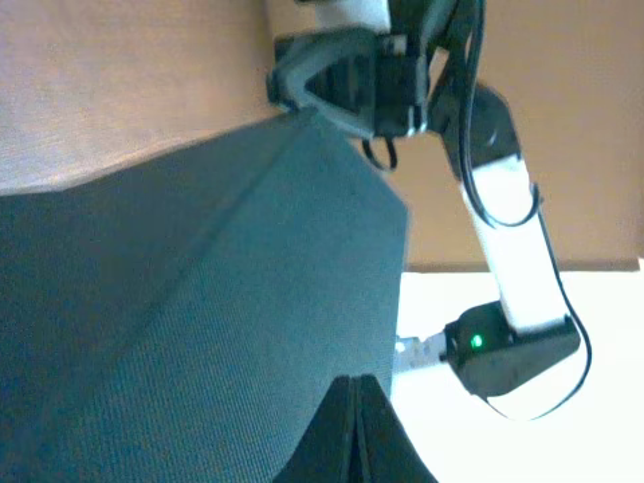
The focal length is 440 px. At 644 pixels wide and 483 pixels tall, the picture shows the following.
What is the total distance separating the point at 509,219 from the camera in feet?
1.208

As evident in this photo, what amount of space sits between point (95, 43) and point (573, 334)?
53.5 cm

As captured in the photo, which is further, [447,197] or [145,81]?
[447,197]

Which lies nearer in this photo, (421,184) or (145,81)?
(145,81)

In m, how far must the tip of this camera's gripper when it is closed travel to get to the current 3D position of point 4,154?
0.364

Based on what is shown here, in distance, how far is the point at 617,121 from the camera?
78.6 centimetres

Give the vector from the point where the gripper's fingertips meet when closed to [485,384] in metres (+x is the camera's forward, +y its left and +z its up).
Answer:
(0.337, -0.160, -0.113)

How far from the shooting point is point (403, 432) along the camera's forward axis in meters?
0.066

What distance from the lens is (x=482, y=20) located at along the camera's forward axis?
31.5cm

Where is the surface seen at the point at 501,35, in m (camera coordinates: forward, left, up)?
(0.773, -0.330, 0.380)

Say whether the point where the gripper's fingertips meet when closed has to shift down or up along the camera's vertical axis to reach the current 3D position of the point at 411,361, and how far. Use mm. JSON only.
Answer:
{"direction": "down", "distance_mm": 101}

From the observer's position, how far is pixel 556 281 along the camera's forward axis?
0.386m

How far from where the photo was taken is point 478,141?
0.334 meters

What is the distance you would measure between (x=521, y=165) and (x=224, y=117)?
1.557 feet

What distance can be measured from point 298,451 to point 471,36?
1.111 feet

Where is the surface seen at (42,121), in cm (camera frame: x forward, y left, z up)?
(37.7, 22.9, 9.9)

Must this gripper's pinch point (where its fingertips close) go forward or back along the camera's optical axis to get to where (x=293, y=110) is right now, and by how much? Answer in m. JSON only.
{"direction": "forward", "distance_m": 0.144}

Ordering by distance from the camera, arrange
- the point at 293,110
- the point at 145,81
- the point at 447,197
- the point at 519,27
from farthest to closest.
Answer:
the point at 447,197
the point at 519,27
the point at 145,81
the point at 293,110

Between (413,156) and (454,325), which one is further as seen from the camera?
(413,156)

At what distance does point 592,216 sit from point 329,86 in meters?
0.807

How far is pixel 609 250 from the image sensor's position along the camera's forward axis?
34.35 inches

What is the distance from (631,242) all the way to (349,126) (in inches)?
34.27

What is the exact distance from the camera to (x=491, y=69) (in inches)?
31.35

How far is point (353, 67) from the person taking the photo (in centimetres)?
26.8

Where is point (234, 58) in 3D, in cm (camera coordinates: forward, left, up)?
(71.7, 14.1, 29.6)

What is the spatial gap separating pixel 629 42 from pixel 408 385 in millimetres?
744

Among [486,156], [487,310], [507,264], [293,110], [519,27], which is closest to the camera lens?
[293,110]
